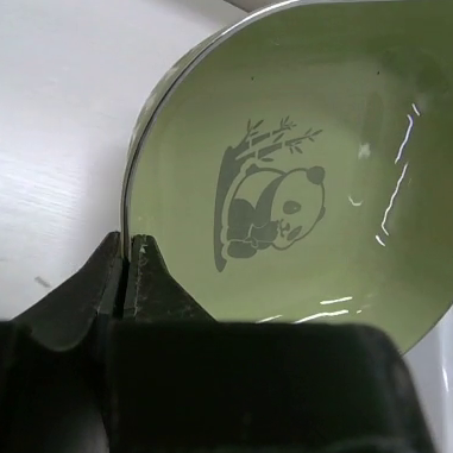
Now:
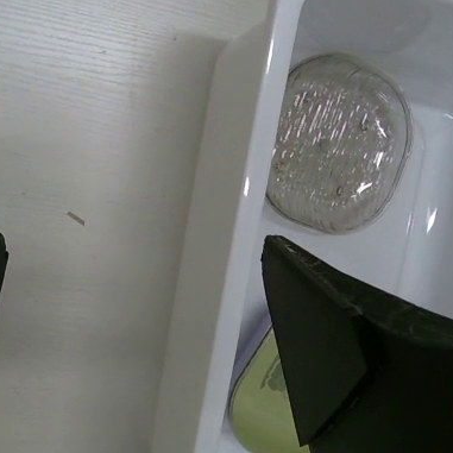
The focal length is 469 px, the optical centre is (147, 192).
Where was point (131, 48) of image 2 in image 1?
[91, 157]
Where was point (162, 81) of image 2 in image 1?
[113, 182]
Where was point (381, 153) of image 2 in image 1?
hidden
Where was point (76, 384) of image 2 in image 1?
hidden
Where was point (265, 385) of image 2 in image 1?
hidden
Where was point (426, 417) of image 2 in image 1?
on the gripper
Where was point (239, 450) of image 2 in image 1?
out of view
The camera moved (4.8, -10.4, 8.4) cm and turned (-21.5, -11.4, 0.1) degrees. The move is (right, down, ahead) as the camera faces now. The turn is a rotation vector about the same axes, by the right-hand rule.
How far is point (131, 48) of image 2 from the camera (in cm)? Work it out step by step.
Match in image 1: (91, 157)
Lens distortion: small
Without the rotation = (91, 157) rotated by (21.5, 11.4, -0.1) degrees = (185, -34)
Parallax in y = -34 - 48 = -82 px
Pixels from centre = -34 - 192 = -226 px
Depth = (focal length * move down - pixels from centre * move ahead) / parallax = (469 * (-10.4) - (-226) * 8.4) / (-82) = (-4877.6 - (-1898.4)) / (-82) = -2979.2 / (-82) = 36.3 cm
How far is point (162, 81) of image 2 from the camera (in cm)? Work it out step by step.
Match in image 1: (113, 182)
Lens distortion: small
Without the rotation = (113, 182) rotated by (21.5, 11.4, -0.1) degrees = (209, -6)
Parallax in y = -6 - 81 = -87 px
Pixels from centre = -6 - 192 = -198 px
Depth = (focal length * move down - pixels from centre * move ahead) / parallax = (469 * (-10.4) - (-198) * 8.4) / (-87) = (-4877.6 - (-1663.2)) / (-87) = -3214.4 / (-87) = 36.9 cm
